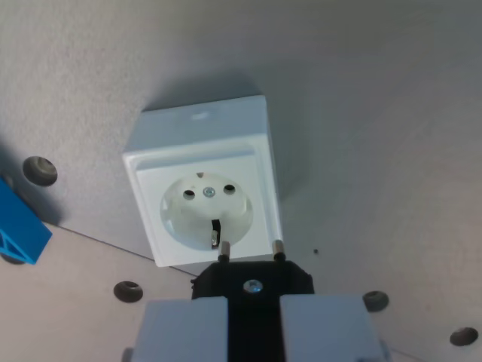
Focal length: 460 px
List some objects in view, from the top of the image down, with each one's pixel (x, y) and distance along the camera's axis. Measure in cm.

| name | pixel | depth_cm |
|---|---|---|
| white power socket | [195, 171] | 18.7 |
| blue plastic part | [23, 237] | 23.4 |

